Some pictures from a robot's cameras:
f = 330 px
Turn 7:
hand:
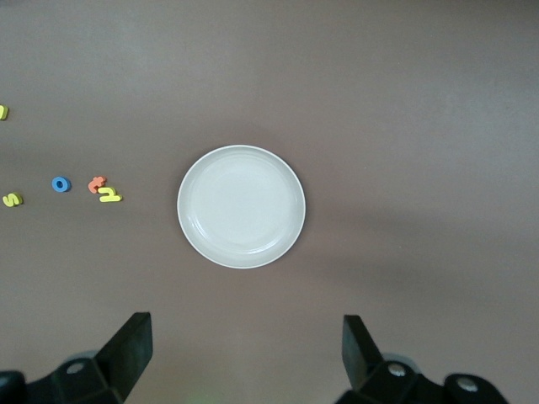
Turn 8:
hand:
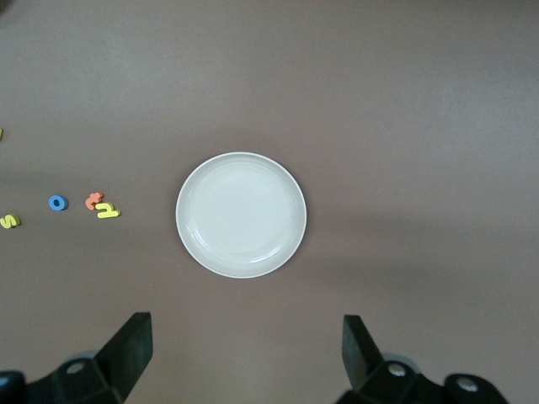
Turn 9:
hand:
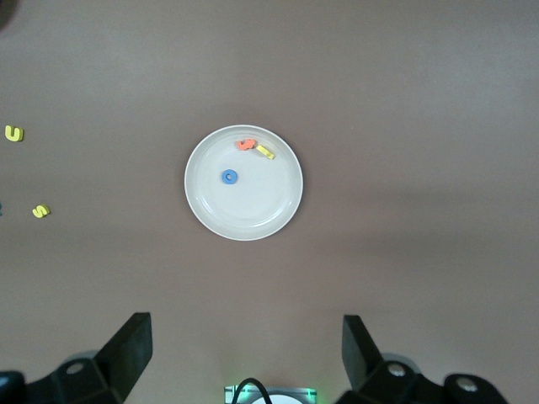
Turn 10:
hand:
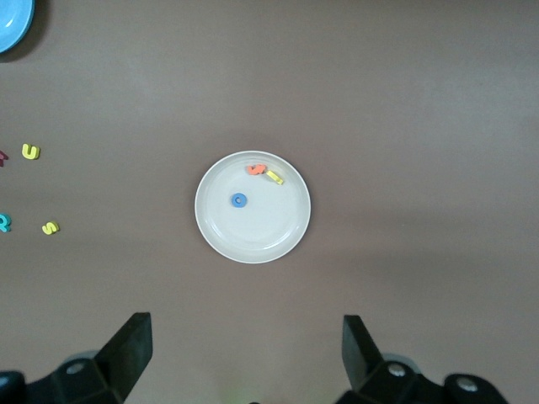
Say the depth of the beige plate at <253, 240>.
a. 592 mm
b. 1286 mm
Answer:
a
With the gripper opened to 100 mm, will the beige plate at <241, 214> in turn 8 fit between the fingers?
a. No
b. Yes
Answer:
a
